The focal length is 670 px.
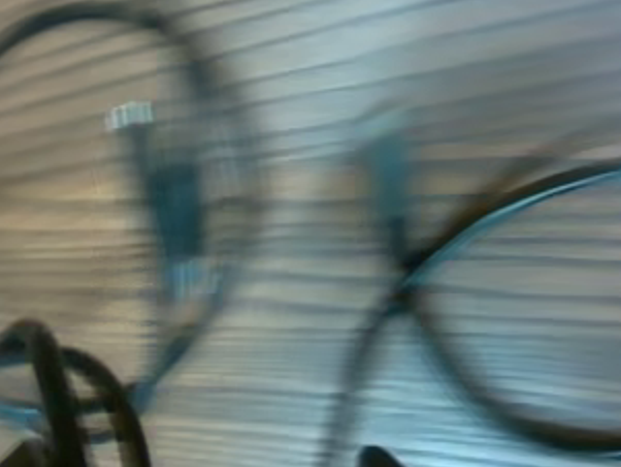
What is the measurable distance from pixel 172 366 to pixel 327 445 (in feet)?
0.19

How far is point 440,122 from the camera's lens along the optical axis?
0.600 ft

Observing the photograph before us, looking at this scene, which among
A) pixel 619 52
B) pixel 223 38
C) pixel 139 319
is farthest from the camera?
pixel 139 319

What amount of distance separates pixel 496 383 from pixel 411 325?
0.092ft

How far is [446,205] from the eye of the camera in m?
0.19

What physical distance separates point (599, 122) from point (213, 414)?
14.4 cm

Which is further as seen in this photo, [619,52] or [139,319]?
[139,319]

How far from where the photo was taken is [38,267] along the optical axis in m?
0.23

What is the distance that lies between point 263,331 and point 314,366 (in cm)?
1.9

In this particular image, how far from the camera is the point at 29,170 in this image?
21.6 cm

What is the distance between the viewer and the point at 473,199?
0.19m

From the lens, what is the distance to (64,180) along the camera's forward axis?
21.4cm

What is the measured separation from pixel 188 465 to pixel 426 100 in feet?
0.48

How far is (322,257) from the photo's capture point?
200mm

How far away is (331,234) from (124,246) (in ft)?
0.23

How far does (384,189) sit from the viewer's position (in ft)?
0.63

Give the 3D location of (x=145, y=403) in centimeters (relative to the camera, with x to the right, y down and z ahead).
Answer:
(-5.8, 6.0, 22.9)

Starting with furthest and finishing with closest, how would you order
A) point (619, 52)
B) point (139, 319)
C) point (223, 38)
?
point (139, 319), point (223, 38), point (619, 52)

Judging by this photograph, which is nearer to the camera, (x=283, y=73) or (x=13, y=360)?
(x=283, y=73)

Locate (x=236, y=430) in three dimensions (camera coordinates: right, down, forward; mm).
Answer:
(-25, 66, 223)

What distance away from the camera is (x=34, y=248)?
224 mm

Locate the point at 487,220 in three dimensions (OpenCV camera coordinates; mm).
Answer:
(46, -4, 187)
